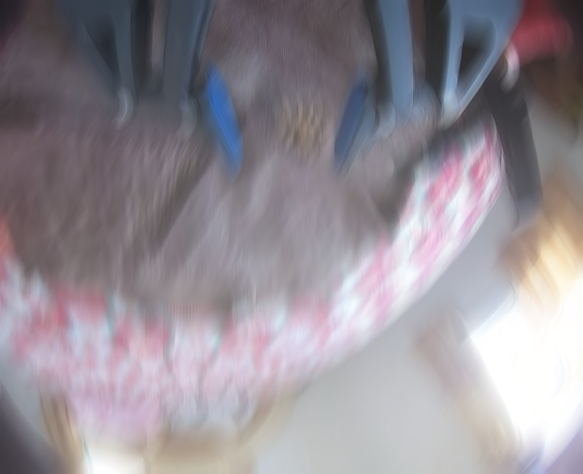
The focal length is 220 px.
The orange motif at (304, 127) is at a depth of fourteen centimetres.
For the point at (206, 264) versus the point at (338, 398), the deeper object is the point at (338, 398).
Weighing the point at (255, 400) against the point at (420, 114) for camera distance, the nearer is the point at (420, 114).
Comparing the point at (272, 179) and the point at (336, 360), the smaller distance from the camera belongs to the point at (272, 179).
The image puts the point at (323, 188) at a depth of nineteen centimetres.
